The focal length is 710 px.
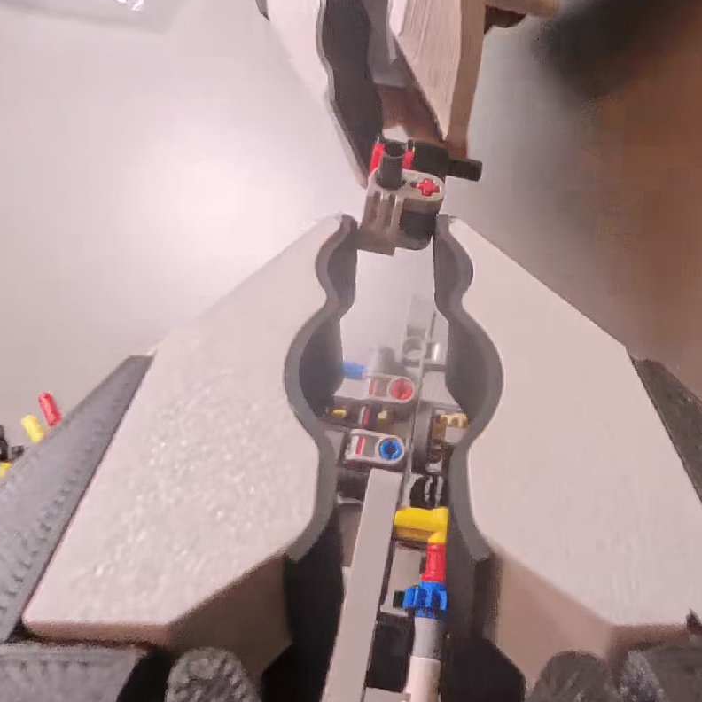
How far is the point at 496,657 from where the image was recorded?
190 mm

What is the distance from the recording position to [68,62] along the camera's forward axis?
0.368 metres

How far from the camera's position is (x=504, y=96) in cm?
26.8

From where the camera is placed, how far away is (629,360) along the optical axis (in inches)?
3.71

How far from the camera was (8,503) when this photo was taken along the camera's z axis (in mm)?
79

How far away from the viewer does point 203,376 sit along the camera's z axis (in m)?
0.094

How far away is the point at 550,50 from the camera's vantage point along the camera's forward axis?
0.880ft
